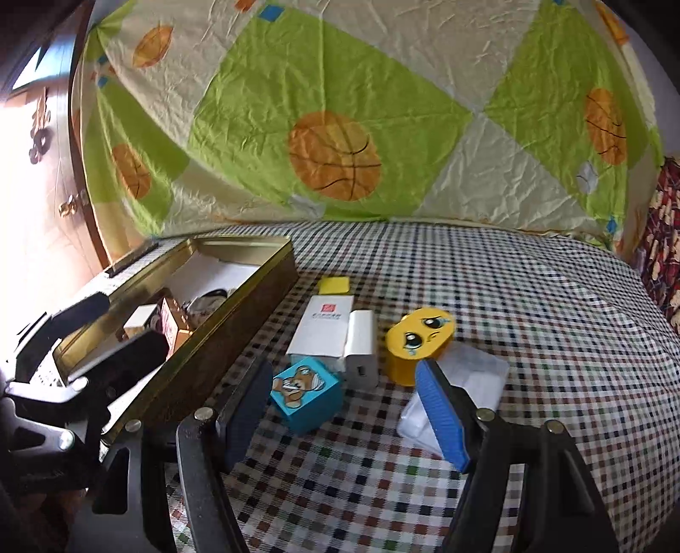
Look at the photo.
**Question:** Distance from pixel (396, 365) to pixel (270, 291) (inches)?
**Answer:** My estimate is 6 inches.

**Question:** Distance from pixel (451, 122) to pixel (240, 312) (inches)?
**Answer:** My estimate is 15 inches.

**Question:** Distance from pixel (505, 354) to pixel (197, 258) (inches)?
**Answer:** My estimate is 16 inches.

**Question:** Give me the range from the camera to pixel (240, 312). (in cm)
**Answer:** Pixel (240, 312) sits about 21 centimeters away.

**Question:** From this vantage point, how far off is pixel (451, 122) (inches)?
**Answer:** Around 12 inches.

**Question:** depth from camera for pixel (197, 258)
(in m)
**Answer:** 0.36 meters or so.

